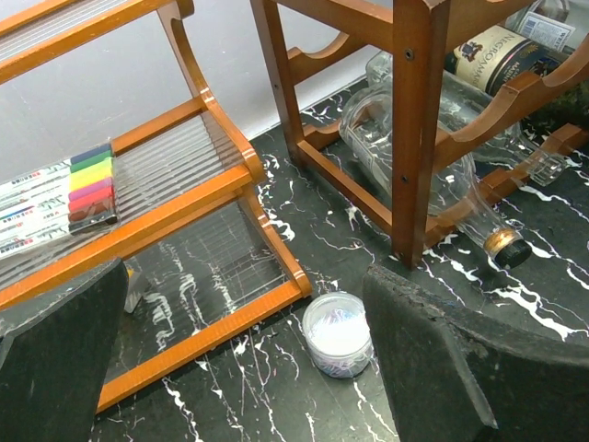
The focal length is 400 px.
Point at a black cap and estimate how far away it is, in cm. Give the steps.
Position in the image: (516, 252)
Endpoints: (499, 265), (527, 244)
Size in pixels = √((527 - 499)² + (265 - 244)²) = 35 px
Actual size ≈ 2.8 cm
Depth = focal length × actual size / size in pixels = 400 × 2.8 / 35 = 32.0 cm
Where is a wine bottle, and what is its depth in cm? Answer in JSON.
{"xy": [500, 54], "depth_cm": 45.7}
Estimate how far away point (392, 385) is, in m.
0.12
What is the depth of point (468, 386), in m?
0.08
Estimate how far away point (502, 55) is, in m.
0.46
